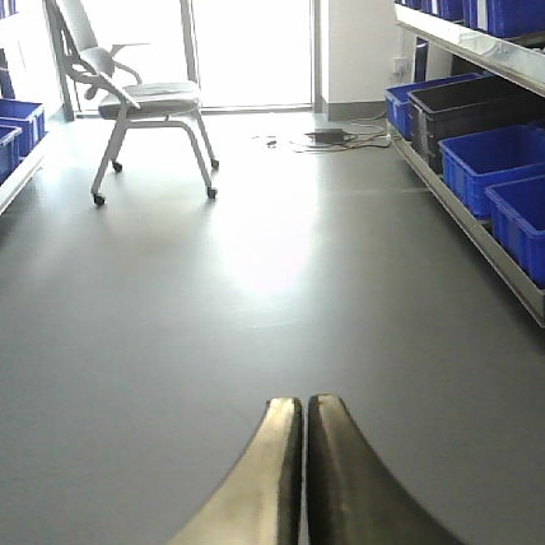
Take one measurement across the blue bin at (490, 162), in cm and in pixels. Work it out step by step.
Real span ≈ 35.3 cm
Edge pixels: (450, 188), (540, 132)
Apparent span = √((540 − 450)² + (188 − 132)²) = 106 px
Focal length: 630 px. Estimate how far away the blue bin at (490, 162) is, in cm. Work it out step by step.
Depth = focal length × real span ÷ apparent span = 630 × 35.3 ÷ 106 = 209.8 cm
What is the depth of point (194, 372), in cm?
173.8
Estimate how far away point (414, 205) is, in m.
2.751
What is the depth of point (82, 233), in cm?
260.6
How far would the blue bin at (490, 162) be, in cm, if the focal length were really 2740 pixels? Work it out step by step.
Depth = focal length × real span ÷ apparent span = 2740 × 35.3 ÷ 106 = 912.5 cm
